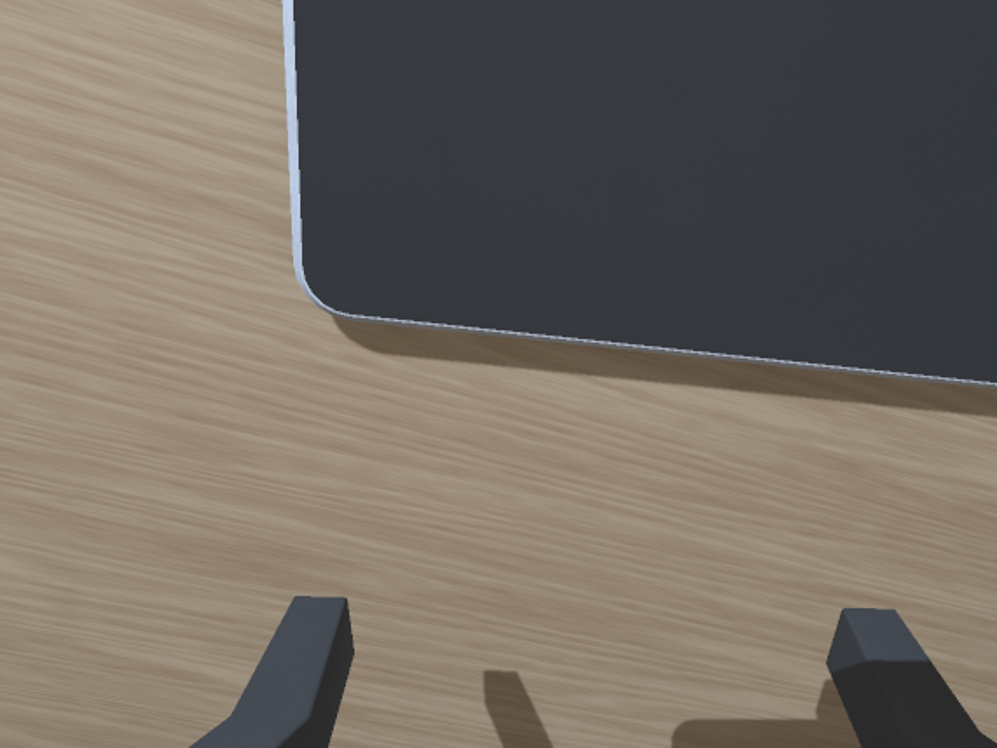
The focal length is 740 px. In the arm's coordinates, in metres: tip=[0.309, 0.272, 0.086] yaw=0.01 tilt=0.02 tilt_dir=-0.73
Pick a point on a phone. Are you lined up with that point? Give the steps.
Phone: pixel (702, 166)
Going straight down, the gripper lands at: (574, 453)
Error right in the picture ≈ 0.018 m
Error up in the picture ≈ 0.060 m
Picture right, in the arm's axes = (cos(yaw), sin(yaw)) = (cos(0.01), sin(0.01)) = (1.000, 0.010)
Picture up, in the arm's axes = (-sin(yaw), cos(yaw)) = (-0.010, 1.000)
Move = error right × picture right + error up × picture up = 0.018 × (1.000, 0.010) + 0.060 × (-0.010, 1.000) = (0.017, 0.060) m
Target = tip + move = (0.309, 0.272) + (0.017, 0.060) = (0.326, 0.332) m
Length of the move = √(0.017² + 0.060²) = 0.062 m
Lined up (within 0.02 m)? 0.062 ≥ 0.02, so no
